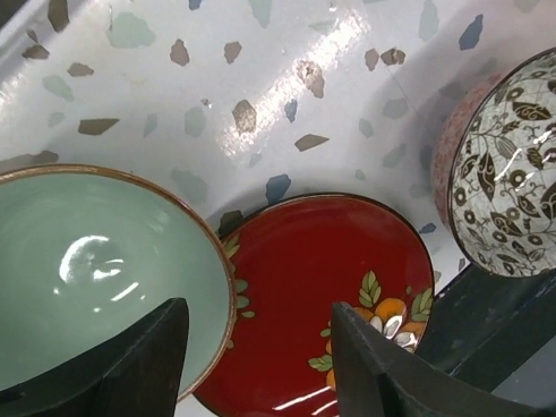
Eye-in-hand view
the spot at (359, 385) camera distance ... 9 cm
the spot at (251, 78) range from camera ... 22 cm
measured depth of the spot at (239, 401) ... 26 cm
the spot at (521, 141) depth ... 26 cm
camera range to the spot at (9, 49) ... 19 cm
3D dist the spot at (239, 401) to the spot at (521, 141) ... 23 cm
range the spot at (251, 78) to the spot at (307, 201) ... 7 cm
